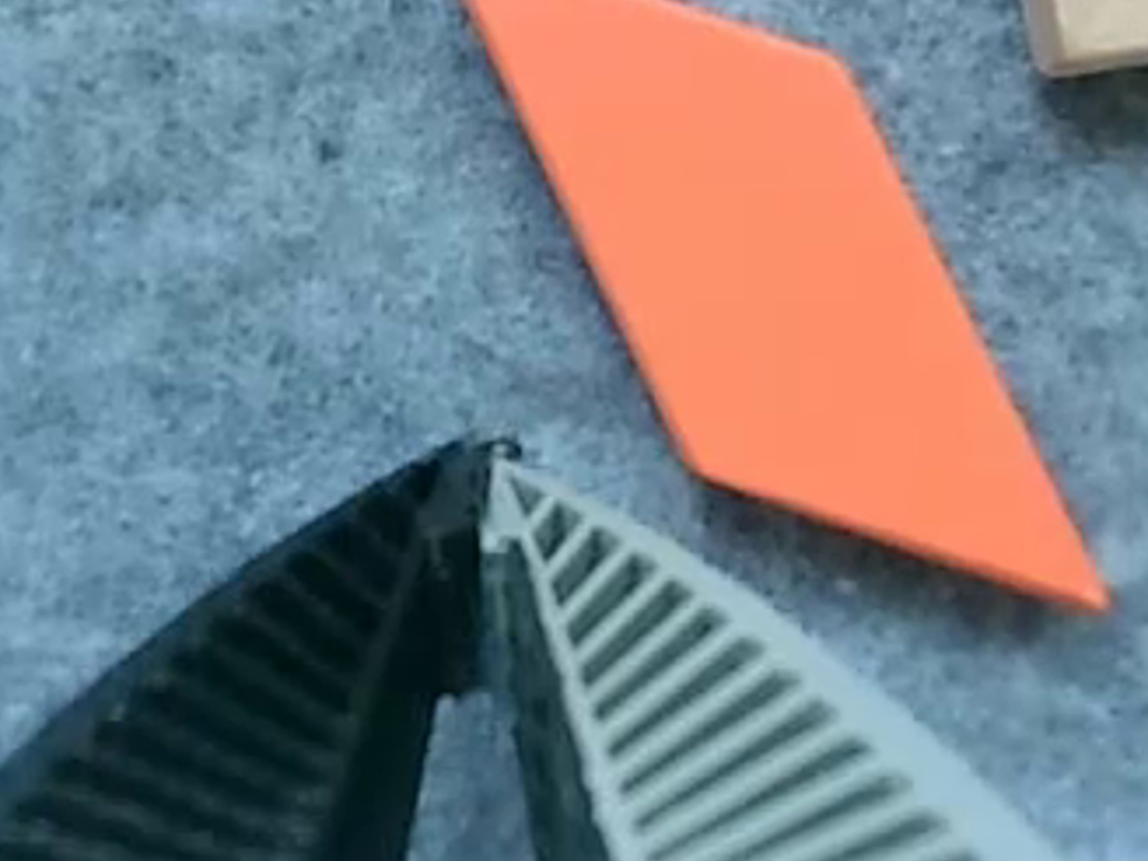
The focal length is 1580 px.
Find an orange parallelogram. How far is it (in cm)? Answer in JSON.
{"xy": [775, 281], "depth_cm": 12.2}
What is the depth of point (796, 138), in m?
0.12
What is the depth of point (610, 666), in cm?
9.7
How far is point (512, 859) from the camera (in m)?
0.13
